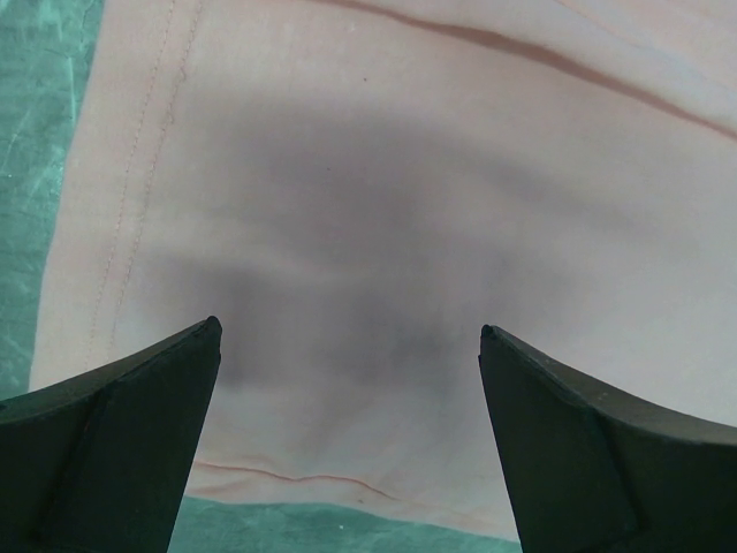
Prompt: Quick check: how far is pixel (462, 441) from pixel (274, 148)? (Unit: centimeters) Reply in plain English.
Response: A straight line from pixel (462, 441) to pixel (274, 148) would be 15.5 centimeters long.

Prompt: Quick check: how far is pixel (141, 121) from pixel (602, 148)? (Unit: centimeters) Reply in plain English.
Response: A straight line from pixel (141, 121) to pixel (602, 148) would be 16.5 centimeters long.

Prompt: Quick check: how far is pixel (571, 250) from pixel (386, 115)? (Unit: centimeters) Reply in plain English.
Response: A straight line from pixel (571, 250) to pixel (386, 115) would be 9.5 centimeters long.

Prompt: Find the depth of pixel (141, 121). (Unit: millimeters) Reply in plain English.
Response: Relative to the camera, pixel (141, 121) sits at a depth of 143 millimeters.

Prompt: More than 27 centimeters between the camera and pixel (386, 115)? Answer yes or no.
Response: no

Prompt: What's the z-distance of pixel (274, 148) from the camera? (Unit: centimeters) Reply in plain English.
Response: The depth of pixel (274, 148) is 15.2 centimeters.

